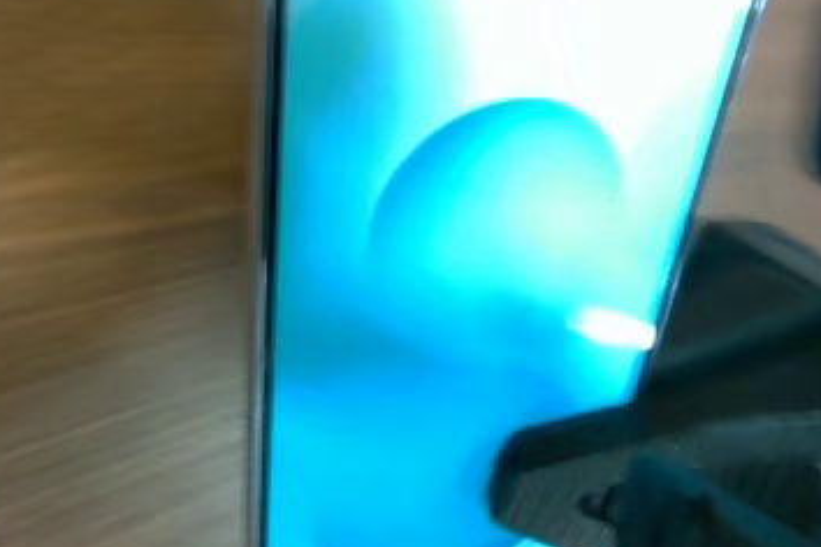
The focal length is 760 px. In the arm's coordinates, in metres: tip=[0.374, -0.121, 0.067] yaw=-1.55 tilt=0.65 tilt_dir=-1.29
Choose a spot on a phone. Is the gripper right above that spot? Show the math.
Phone: pixel (513, 17)
Going straight down, the gripper lands at: (248, 443)
Error right in the picture ~ 0.028 m
Error up in the picture ~ 0.057 m
Picture right, in the arm's axes = (cos(yaw), sin(yaw)) = (cos(-1.55), sin(-1.55)) = (0.021, -1.000)
Picture up, in the arm's axes = (-sin(yaw), cos(yaw)) = (1.000, 0.021)
Move = error right * picture right + error up * picture up = 0.028 * (0.021, -1.000) + 0.057 * (1.000, 0.021) = (0.058, -0.027) m
New position = tip + move = (0.374, -0.121) + (0.058, -0.027) = (0.432, -0.148) m
Distance to move = sqrt(0.058**2 + (-0.027)**2) = 0.064 m
Lined up (within 0.02 m)? 0.064 >= 0.02, so no
